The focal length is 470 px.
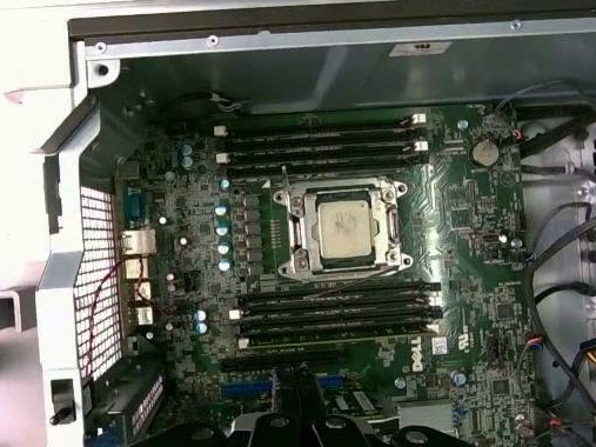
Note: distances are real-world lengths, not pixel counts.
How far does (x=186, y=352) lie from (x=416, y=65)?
0.833 feet

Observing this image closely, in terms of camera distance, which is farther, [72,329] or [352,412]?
[352,412]

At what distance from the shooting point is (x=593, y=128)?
15.13 inches

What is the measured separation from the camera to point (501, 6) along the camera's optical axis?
0.712 feet

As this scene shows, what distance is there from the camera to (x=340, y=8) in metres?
0.210

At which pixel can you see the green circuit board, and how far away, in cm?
(459,211), 36.8 cm

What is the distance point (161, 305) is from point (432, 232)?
0.701ft

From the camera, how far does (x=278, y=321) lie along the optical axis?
0.349 meters

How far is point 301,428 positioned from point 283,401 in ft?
0.069

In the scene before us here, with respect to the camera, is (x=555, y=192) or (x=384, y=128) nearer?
(x=384, y=128)

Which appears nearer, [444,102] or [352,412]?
[352,412]

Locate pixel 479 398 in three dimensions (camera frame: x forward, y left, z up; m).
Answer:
(0.366, -0.140, -0.135)

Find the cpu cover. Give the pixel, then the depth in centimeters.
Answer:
(347, 188), 35.5 centimeters

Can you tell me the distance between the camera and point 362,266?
35.4 cm

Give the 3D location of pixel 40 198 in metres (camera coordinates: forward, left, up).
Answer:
(0.212, 0.121, 0.012)

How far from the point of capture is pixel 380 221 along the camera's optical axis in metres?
0.355

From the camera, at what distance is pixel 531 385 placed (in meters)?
0.370

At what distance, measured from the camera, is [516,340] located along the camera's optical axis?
0.370 metres

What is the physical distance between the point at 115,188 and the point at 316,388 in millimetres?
230
